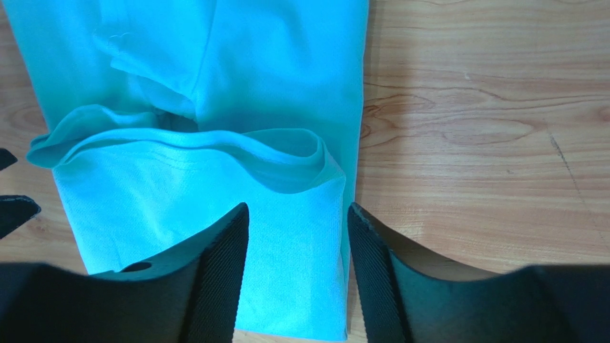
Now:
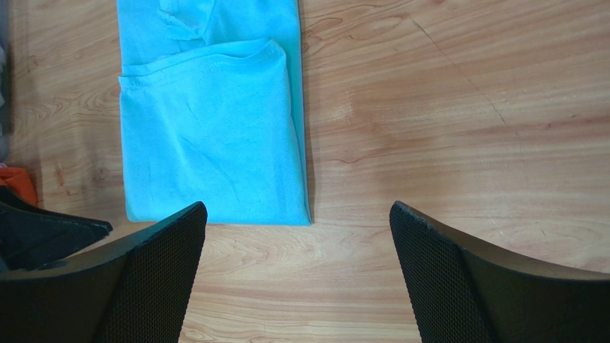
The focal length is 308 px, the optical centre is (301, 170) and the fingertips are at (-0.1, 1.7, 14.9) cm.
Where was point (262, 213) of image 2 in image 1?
[291, 331]
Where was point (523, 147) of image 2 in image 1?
out of view
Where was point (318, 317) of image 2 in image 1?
out of view
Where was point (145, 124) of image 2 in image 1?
[103, 195]
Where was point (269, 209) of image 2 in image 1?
[300, 329]
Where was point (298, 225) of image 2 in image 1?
[331, 341]
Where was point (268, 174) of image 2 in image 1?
[302, 297]
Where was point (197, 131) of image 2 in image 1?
[191, 226]
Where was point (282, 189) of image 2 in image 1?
[319, 313]
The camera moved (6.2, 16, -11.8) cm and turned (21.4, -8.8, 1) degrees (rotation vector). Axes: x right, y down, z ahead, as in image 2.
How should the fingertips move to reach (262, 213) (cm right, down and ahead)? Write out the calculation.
In image 1: (291, 331)
Lens distortion: small
Corrected for the turn = (291, 331) rotated by (-21.4, 8.8, -1) degrees = (349, 527)
Shift in y = 527 - 213 = 314 px
Pixels from centre = 527 - 170 = 357 px
Depth = (focal length · move down - pixels from centre · move ahead) / shift = (308 · 16 - 357 · (-11.8)) / 314 = (4928 - (-4212.6)) / 314 = 9140.6 / 314 = 29.1 cm
Right of the camera = (x - centre x) · depth / focal length = (262 - 301) · 29.1 / 308 = -3.7 cm
Down from the camera = (y - centre y) · depth / focal length = (213 - 170) · 29.1 / 308 = 4.1 cm
Offset = (right, down, depth) - fingertips = (-3.7, 4.1, 29.1) - (-0.1, 1.7, 14.9) = (-3.6, 2.4, 14.2) cm
Between the fingers? no
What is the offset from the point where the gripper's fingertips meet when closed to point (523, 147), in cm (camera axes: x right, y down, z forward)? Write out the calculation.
In image 1: out of view, so can't triangulate
Depth by eye ≈ 22.5 cm
Right of the camera ≈ 16.4 cm
Down from the camera ≈ -1.7 cm
Offset = (right, down, depth) - fingertips = (16.4, -1.7, 22.5) - (-0.1, 1.7, 14.9) = (16.5, -3.4, 7.6) cm
Between the fingers? no
